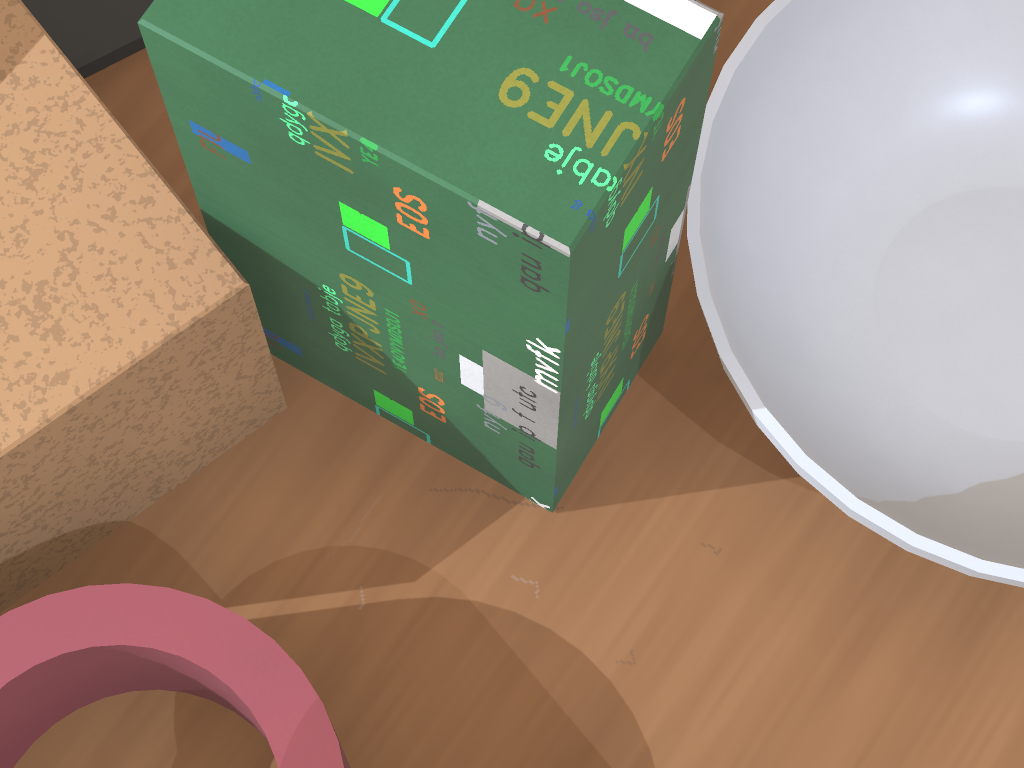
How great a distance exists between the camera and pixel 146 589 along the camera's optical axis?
1.455ft

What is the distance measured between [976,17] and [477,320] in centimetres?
18.9

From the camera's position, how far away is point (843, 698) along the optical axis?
1.586 ft

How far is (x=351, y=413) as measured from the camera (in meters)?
0.51

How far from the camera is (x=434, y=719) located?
0.48m

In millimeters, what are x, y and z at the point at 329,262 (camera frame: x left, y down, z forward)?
(39, -26, 426)

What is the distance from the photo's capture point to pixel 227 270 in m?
0.43

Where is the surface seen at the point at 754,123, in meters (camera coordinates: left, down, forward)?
(-0.061, -0.066, 0.499)

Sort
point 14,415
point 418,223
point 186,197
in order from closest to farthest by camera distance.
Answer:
point 418,223, point 14,415, point 186,197

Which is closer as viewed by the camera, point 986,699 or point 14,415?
point 14,415

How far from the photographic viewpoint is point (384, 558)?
49.6 cm

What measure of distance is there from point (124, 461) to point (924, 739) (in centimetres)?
20.3

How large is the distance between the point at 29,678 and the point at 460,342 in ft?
0.41

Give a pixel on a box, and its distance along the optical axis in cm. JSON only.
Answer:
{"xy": [449, 200], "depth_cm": 36.0}

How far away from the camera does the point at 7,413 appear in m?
0.42

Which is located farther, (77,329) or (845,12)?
(845,12)

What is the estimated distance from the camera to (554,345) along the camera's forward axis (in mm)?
395

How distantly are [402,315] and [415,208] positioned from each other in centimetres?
6.1
